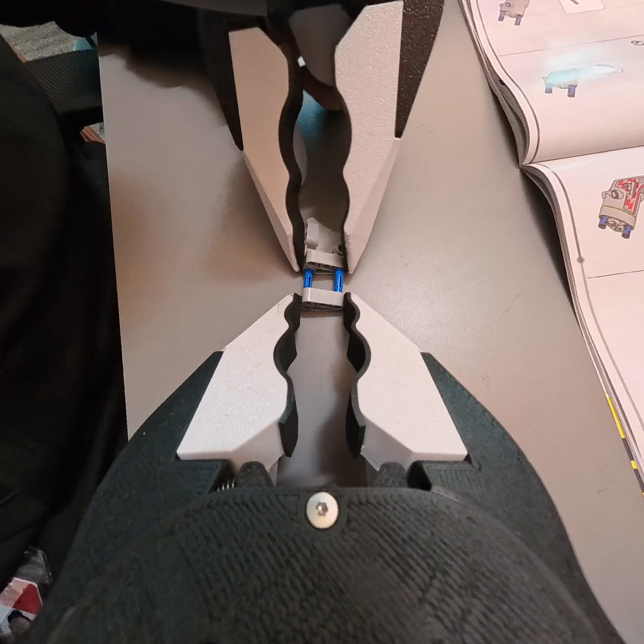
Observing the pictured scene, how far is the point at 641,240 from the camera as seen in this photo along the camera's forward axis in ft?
0.460

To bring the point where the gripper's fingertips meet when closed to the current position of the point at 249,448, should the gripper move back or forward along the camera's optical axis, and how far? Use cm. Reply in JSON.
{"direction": "back", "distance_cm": 8.8}

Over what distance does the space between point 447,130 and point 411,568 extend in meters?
0.229

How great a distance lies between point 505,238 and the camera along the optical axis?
0.514 feet

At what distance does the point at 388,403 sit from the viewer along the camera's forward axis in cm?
7.5

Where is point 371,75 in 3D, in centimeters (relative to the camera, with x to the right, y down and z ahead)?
(2.0, -9.7, 10.6)

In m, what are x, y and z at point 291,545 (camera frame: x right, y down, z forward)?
(-0.005, 0.037, 0.045)

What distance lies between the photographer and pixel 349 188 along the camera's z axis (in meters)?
0.125

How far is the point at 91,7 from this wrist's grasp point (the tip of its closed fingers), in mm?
314

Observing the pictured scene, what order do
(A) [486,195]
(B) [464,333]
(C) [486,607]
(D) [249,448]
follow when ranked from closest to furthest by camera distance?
1. (C) [486,607]
2. (D) [249,448]
3. (B) [464,333]
4. (A) [486,195]

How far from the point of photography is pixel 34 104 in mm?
185

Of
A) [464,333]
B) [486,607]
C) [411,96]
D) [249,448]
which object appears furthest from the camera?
[464,333]

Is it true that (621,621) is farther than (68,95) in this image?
No

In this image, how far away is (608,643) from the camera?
3.9cm

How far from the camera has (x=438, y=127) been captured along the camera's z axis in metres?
0.183

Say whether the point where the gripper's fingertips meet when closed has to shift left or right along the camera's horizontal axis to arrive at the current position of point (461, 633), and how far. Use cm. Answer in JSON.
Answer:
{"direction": "right", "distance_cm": 1.9}

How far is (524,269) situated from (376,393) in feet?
0.429

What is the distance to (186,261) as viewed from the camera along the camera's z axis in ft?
0.565

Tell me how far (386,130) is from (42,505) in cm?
28.4

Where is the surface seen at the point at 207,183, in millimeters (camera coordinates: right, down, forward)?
(-79, -97, 188)

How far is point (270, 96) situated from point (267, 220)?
6.8cm

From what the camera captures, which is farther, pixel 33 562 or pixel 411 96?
pixel 33 562

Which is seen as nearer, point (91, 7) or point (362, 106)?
point (362, 106)

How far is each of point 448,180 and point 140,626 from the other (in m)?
0.215

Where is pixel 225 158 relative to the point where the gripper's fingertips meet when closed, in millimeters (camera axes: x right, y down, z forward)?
(-69, -102, 40)

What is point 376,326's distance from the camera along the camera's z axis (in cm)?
10.6

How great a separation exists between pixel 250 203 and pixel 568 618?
20.4 centimetres
